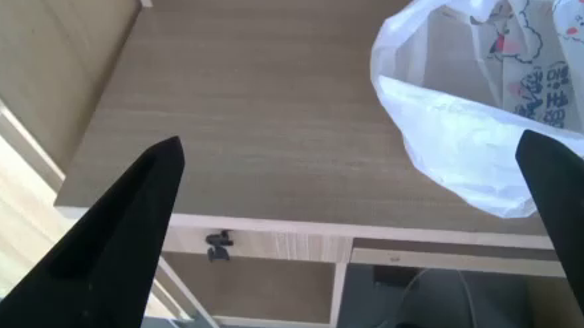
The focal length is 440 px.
(1) camera to pixel column 65, row 282 distance pls
Measure in centimetres.
Solution: about 8.2 cm
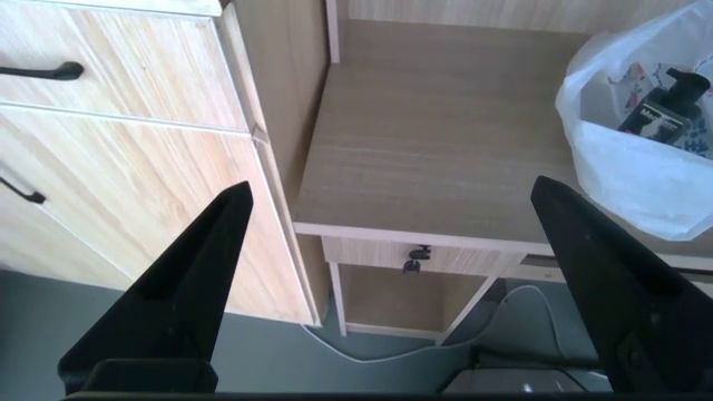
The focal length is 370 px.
(2) camera to pixel column 607, row 319 distance pls
Measure in centimetres.
Solution: about 9.2 cm
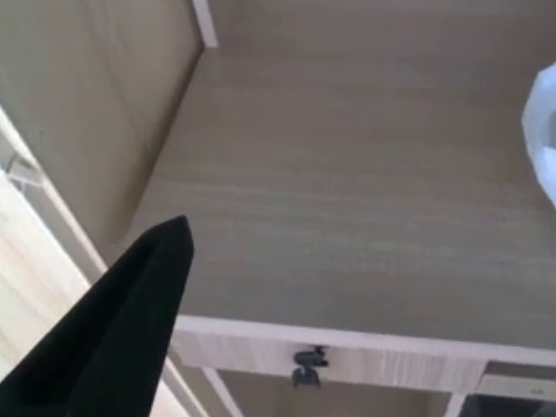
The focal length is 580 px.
(3) camera to pixel column 148, row 85 distance pls
Measure in centimetres.
Solution: about 58.7 cm
